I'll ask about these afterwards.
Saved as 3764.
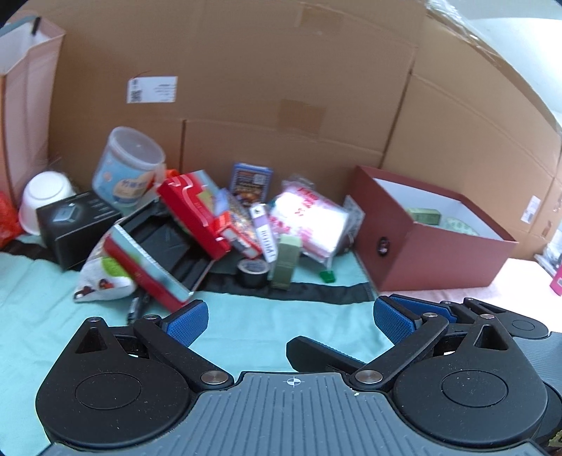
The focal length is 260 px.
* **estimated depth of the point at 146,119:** 32.6 cm
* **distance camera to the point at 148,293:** 22.5 cm
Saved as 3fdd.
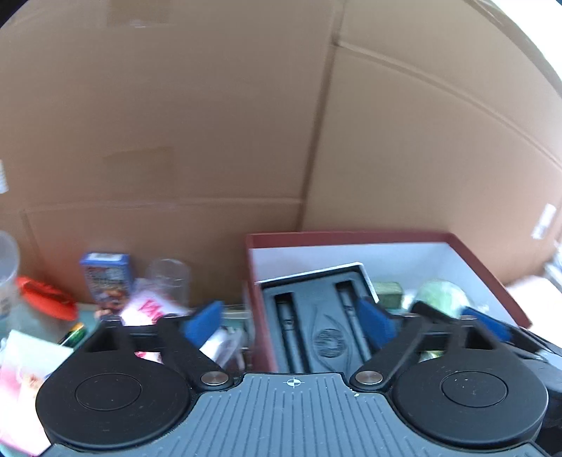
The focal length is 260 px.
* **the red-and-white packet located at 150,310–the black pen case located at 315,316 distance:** 14.2 cm
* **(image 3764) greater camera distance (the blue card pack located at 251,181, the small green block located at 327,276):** The blue card pack
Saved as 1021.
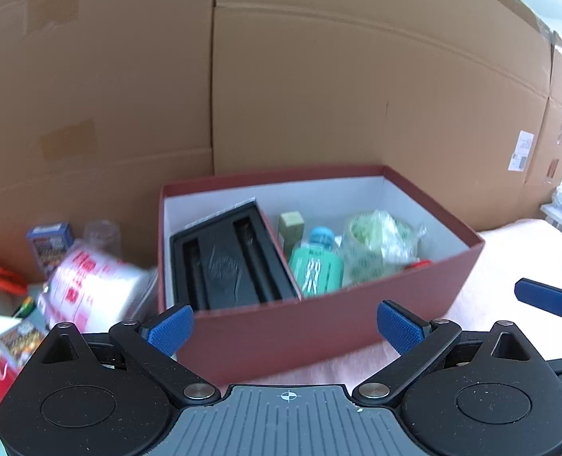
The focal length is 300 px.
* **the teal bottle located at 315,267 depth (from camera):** 27.8 cm
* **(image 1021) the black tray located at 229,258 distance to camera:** 24.4 cm
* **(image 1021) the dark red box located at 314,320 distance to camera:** 20.1 cm
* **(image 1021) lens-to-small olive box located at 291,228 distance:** 30.8 cm
